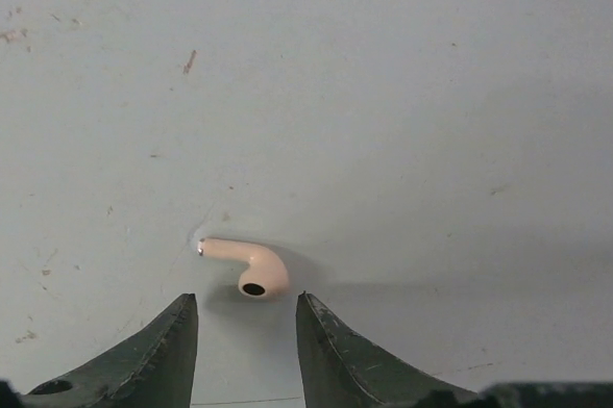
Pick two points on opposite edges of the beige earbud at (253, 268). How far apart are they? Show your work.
Physical span ~ 2.8 cm
Edge pixels: (221, 239), (282, 294)
Apparent span = sqrt((282 - 221)**2 + (294 - 239)**2) = 82 px
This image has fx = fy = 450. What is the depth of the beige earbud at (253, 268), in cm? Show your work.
Depth = focal length * physical span / apparent span = 450 * 2.8 / 82 = 15.4 cm
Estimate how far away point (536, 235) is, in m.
0.153
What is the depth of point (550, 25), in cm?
13.6
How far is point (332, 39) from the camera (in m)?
0.135
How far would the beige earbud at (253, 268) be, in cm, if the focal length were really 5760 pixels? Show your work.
Depth = focal length * physical span / apparent span = 5760 * 2.8 / 82 = 196.7 cm
